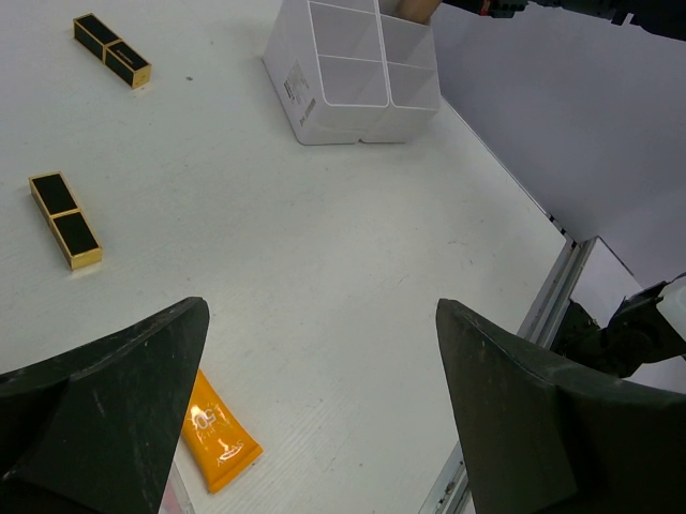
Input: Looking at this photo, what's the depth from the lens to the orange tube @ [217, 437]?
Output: I'd say 307 mm.
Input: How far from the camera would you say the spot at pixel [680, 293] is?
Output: Around 431 mm.
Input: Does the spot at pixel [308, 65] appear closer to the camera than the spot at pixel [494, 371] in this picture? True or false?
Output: False
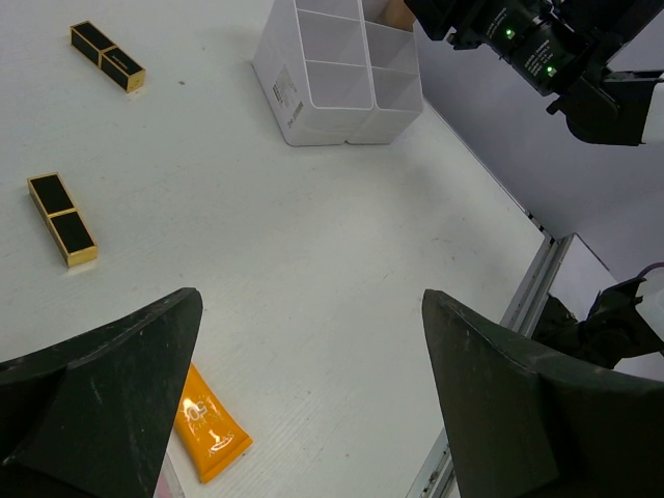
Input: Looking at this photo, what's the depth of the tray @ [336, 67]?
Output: I'd say 471 mm.
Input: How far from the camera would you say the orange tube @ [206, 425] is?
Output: Around 308 mm.
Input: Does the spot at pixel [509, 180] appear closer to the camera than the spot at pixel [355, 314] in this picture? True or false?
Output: False
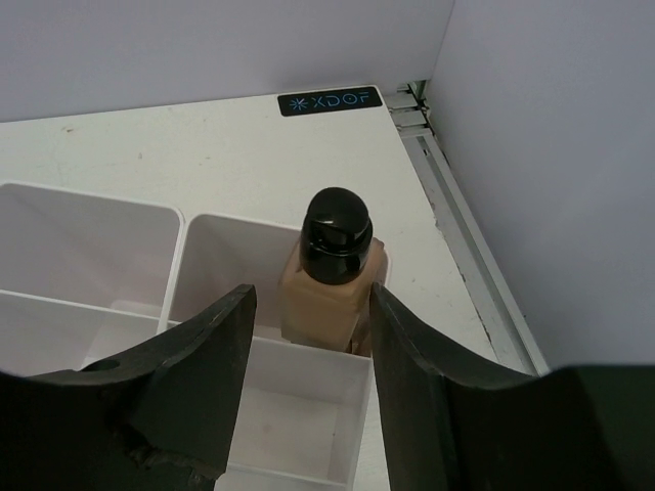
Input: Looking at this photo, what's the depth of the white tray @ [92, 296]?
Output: I'd say 275 mm.
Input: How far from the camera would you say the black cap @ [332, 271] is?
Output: Around 130 mm.
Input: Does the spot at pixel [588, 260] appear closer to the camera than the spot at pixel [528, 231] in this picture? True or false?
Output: True
